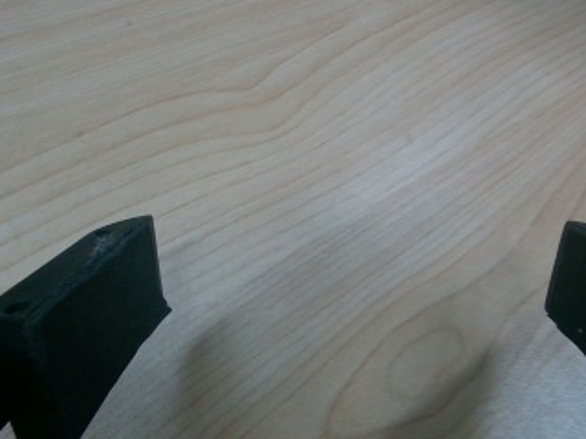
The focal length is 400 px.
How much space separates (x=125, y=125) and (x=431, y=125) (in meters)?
0.117

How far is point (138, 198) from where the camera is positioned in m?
0.137

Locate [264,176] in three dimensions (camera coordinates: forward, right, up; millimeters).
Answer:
(140, -10, 15)

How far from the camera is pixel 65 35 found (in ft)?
0.610

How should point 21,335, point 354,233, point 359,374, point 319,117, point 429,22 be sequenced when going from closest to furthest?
1. point 21,335
2. point 359,374
3. point 354,233
4. point 319,117
5. point 429,22

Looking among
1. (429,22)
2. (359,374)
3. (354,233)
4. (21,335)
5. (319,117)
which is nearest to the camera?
(21,335)

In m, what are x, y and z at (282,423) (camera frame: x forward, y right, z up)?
(0.099, -0.002, -0.051)

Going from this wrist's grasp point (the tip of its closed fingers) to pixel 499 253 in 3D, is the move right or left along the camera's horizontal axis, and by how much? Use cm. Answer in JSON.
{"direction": "right", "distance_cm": 4.8}

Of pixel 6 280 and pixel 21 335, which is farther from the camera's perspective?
pixel 6 280

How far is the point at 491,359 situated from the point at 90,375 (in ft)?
0.313

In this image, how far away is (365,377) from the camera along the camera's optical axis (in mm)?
104

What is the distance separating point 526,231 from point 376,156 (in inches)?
2.20

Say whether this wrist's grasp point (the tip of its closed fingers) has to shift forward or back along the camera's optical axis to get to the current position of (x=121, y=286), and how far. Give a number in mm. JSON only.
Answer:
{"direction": "back", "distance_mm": 36}

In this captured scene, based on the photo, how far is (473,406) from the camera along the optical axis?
9.8 centimetres

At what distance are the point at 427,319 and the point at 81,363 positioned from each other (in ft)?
0.280

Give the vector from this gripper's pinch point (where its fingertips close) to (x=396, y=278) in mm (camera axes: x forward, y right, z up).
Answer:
(5, 15, -10)

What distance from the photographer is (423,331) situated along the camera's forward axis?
0.357ft

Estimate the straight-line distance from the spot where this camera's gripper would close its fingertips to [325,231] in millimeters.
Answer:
16

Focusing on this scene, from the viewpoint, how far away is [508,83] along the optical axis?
16.0cm

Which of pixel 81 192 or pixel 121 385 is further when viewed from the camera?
pixel 81 192

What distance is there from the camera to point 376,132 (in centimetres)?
14.8

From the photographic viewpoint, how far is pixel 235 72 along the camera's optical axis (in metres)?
0.169

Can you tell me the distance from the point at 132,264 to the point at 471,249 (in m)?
0.097

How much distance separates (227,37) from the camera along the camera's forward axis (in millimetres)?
182

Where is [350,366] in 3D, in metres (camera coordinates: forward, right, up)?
(0.105, 0.016, -0.039)

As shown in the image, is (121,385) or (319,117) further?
(319,117)

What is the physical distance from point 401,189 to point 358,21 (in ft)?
0.323
